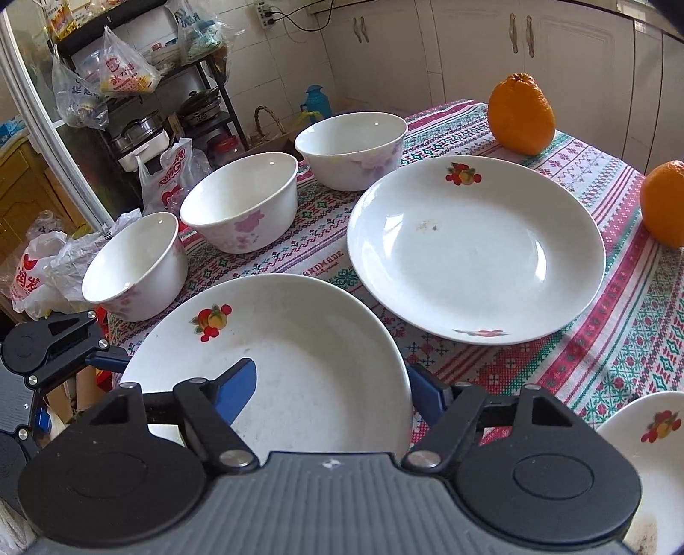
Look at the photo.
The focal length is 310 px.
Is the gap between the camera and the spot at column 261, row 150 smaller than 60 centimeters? no
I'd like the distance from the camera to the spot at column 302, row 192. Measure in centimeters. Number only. 32
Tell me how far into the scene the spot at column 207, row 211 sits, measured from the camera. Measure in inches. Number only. 11
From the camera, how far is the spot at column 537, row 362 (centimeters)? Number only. 16
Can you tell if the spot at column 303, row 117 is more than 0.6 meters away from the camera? yes
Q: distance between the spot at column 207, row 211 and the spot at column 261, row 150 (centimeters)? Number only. 85
